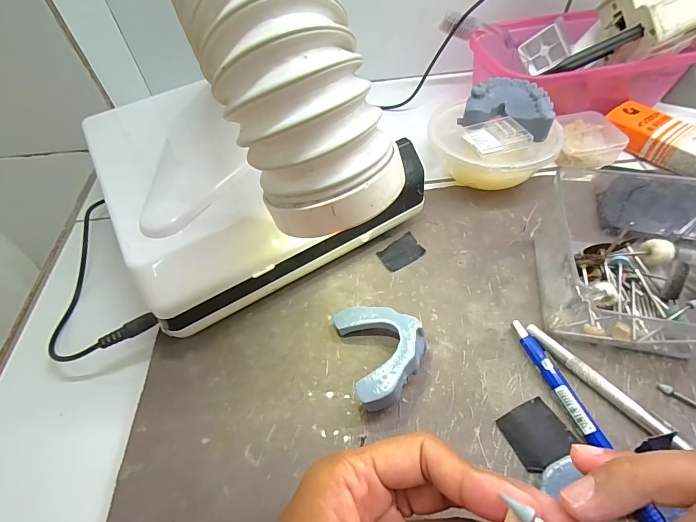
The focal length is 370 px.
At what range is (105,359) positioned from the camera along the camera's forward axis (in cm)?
24.4

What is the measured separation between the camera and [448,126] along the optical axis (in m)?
0.309

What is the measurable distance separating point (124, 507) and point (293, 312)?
5.30 inches

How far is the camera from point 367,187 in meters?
0.141

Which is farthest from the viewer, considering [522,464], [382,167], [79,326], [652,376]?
[79,326]

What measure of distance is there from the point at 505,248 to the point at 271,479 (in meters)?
0.216

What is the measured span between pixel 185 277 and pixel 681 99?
48.8cm

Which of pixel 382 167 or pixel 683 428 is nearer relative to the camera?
pixel 382 167

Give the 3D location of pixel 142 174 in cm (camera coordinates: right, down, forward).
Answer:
(-13.4, -5.7, 24.2)

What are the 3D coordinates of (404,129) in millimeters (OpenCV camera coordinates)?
(57, -132, 372)

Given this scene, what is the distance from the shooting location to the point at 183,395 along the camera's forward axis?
222 mm

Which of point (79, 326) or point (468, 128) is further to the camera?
point (468, 128)

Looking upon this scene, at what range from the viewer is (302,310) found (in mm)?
254

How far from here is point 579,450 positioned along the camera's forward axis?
14.0cm

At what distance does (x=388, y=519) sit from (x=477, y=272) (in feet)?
0.549

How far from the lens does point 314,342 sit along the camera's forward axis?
23.8 centimetres

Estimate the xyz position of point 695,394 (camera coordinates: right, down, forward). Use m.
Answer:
(0.195, 0.074, 0.207)

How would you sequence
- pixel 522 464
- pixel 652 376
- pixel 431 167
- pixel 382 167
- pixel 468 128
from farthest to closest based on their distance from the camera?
1. pixel 431 167
2. pixel 468 128
3. pixel 652 376
4. pixel 522 464
5. pixel 382 167

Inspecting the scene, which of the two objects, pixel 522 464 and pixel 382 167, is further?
pixel 522 464

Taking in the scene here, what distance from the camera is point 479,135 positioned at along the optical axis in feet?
0.961

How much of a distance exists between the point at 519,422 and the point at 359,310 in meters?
0.107

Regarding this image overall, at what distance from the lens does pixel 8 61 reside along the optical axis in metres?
0.493

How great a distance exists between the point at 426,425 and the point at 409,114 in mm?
312
